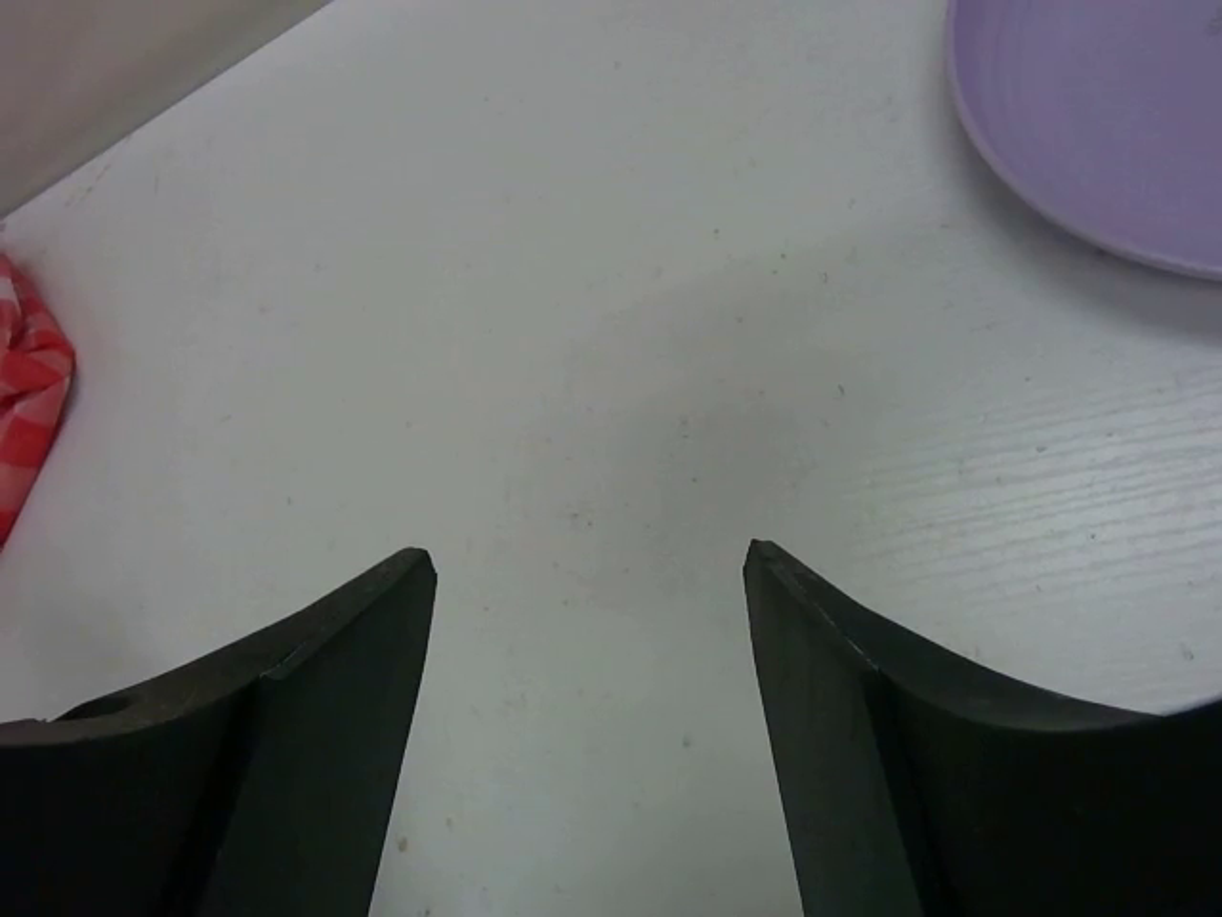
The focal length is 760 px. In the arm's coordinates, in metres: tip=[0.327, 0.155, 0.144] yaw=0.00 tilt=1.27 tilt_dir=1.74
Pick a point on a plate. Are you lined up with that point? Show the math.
Plate: at (1089, 100)
Where the gripper would land if lowered vertically: (775, 631)
Gap right in the picture ≈ 0.122 m
Gap up in the picture ≈ 0.159 m
Picture right, in the arm's axes = (cos(yaw), sin(yaw)) = (cos(0.00), sin(0.00)) = (1.000, 0.000)
Picture up, in the arm's axes = (-sin(yaw), cos(yaw)) = (0.000, 1.000)
Move = gap right × picture right + gap up × picture up = 0.122 × (1.000, 0.000) + 0.159 × (0.000, 1.000) = (0.122, 0.159) m
New position = tip + move = (0.327, 0.155) + (0.122, 0.159) = (0.449, 0.314) m
Length of the move = √(0.122² + 0.159²) = 0.200 m
Lined up (within 0.02 m)? 0.200 ≥ 0.02, so no
